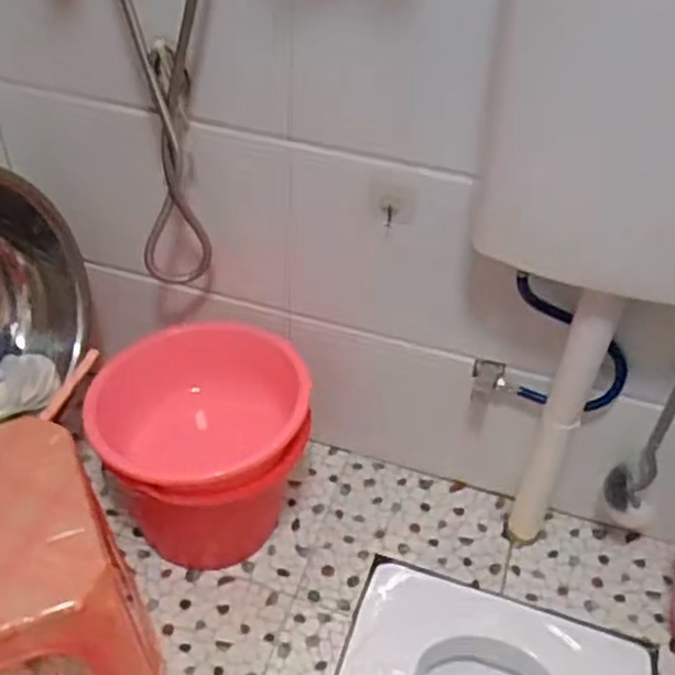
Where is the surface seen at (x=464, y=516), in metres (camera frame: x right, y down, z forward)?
(0.213, 0.302, 1.336)

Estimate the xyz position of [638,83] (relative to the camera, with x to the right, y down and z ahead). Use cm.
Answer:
(37.9, -32.1, 100.9)

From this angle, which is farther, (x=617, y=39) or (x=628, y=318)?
(x=628, y=318)

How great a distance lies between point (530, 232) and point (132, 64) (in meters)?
0.609

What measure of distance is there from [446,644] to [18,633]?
2.315ft

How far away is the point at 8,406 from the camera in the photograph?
3.561ft

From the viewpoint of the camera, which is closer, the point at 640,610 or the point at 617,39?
the point at 617,39

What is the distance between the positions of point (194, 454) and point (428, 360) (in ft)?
1.306

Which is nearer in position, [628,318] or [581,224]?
[628,318]

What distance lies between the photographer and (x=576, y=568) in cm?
128.5

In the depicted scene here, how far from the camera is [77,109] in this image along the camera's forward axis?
1.062 meters

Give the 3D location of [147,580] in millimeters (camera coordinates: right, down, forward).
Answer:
(-292, 372, 1199)

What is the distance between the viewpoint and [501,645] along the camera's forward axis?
1.192 metres

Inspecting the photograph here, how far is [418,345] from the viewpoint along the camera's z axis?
1.240m

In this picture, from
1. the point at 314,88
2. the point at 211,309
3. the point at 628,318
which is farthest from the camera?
the point at 211,309

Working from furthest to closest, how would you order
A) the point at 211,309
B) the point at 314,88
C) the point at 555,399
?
the point at 211,309 > the point at 555,399 > the point at 314,88

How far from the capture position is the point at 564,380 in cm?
112.0

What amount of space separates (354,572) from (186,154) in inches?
26.84

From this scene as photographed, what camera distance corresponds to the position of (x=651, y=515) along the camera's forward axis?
126.9cm

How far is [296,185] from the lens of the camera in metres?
1.075

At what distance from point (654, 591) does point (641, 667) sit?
13.6 centimetres

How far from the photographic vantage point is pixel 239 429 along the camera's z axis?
1.230 metres

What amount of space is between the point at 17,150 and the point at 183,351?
37.7 centimetres
